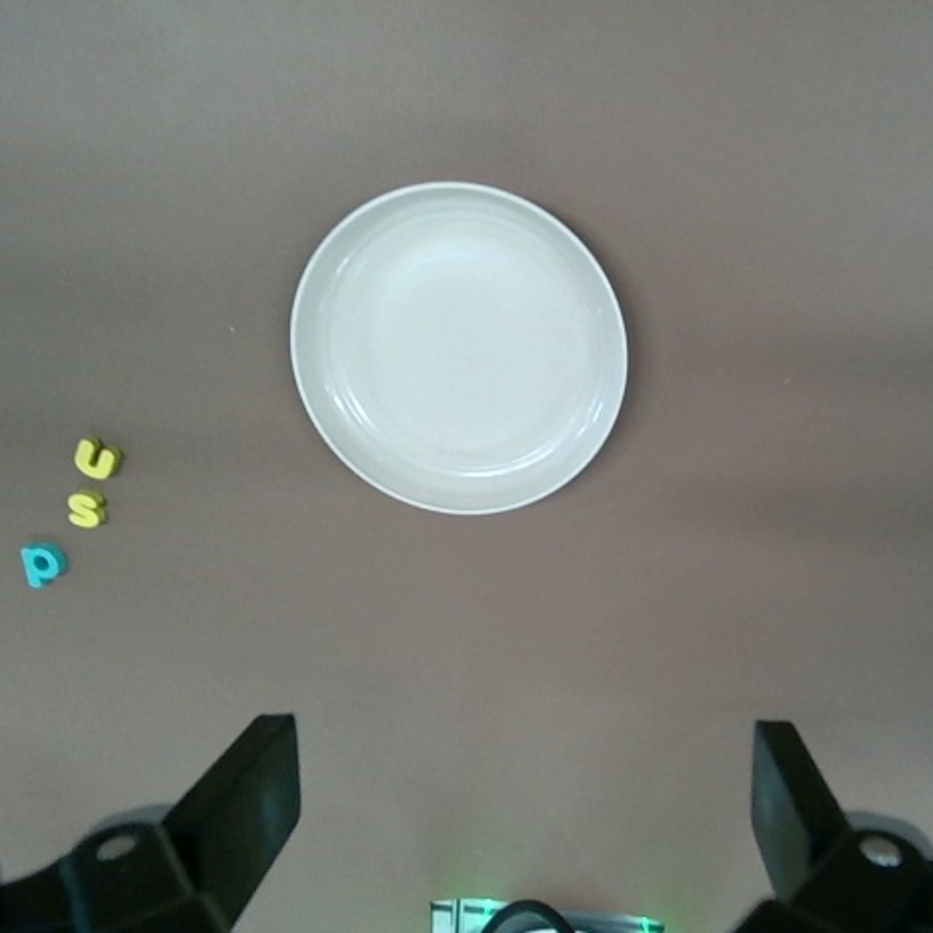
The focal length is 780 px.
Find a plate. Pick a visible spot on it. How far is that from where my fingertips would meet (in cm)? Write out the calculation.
Where the fingertips would meet: pixel (532, 737), depth ≈ 16.4 cm
Plate: pixel (461, 341), depth ≈ 47.2 cm
Ahead = object depth − fingertip depth = 47.2 − 16.4 = 30.8 cm
Right of the fingertips ≈ -6.4 cm
Down from the fingertips ≈ -12.9 cm
Total distance = √(ahead² + right² + down²) = √(30.8² + (-6.4)² + (-12.9)²) = 34.0 cm
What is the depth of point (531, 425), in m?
0.490
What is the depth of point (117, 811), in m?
0.630
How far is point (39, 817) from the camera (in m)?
0.637
